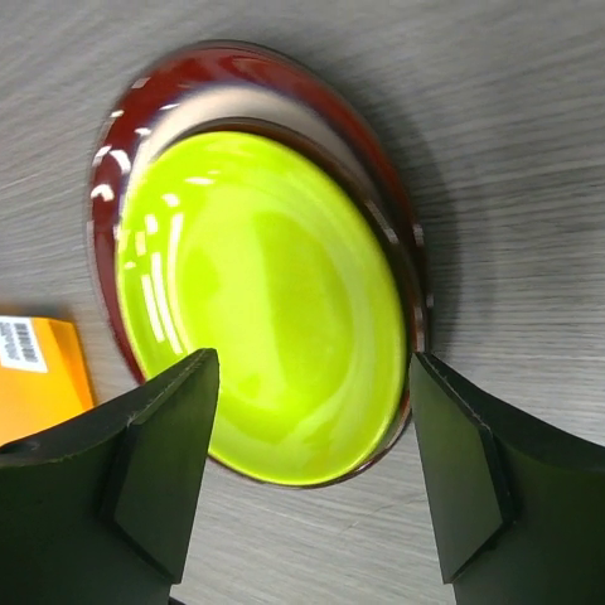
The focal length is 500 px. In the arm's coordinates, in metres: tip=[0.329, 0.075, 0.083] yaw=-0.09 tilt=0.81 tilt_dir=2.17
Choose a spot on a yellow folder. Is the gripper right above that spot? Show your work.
Yellow folder: pixel (6, 377)
Where the gripper would land: (360, 334)
Error right in the picture ≈ -0.333 m
Error up in the picture ≈ -0.110 m
Picture right, in the arm's axes = (cos(yaw), sin(yaw)) = (cos(-0.09), sin(-0.09)) = (0.996, -0.090)
Picture up, in the arm's axes = (-sin(yaw), cos(yaw)) = (0.090, 0.996)
Move = error right × picture right + error up × picture up = -0.333 × (0.996, -0.090) + (-0.110) × (0.090, 0.996) = (-0.342, -0.080) m
Target = tip + move = (0.329, 0.075) + (-0.342, -0.080) = (-0.013, -0.005) m
Length of the move = √((-0.342)² + (-0.080)²) = 0.351 m
Lined up (within 0.02 m)? 0.351 ≥ 0.02, so no
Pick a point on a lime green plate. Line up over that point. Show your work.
Lime green plate: pixel (250, 259)
Where the gripper would land: (360, 334)
Error right in the picture ≈ -0.054 m
Error up in the picture ≈ 0.020 m
Picture right, in the arm's axes = (cos(yaw), sin(yaw)) = (cos(-0.09), sin(-0.09)) = (0.996, -0.090)
Picture up, in the arm's axes = (-sin(yaw), cos(yaw)) = (0.090, 0.996)
Move = error right × picture right + error up × picture up = -0.054 × (0.996, -0.090) + 0.020 × (0.090, 0.996) = (-0.052, 0.025) m
Target = tip + move = (0.329, 0.075) + (-0.052, 0.025) = (0.277, 0.100) m
Length of the move = √((-0.052)² + 0.025²) = 0.058 m
Lined up before moving (within 0.02 m)? 0.058 ≥ 0.02, so no
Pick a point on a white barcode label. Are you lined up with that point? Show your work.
White barcode label: pixel (11, 333)
Where the gripper would land: (360, 334)
Error right in the picture ≈ -0.302 m
Error up in the picture ≈ -0.065 m
Picture right, in the arm's axes = (cos(yaw), sin(yaw)) = (cos(-0.09), sin(-0.09)) = (0.996, -0.090)
Picture up, in the arm's axes = (-sin(yaw), cos(yaw)) = (0.090, 0.996)
Move = error right × picture right + error up × picture up = -0.302 × (0.996, -0.090) + (-0.065) × (0.090, 0.996) = (-0.307, -0.038) m
Target = tip + move = (0.329, 0.075) + (-0.307, -0.038) = (0.022, 0.037) m
Length of the move = √((-0.307)² + (-0.038)²) = 0.309 m
Lined up (within 0.02 m)? 0.309 ≥ 0.02, so no
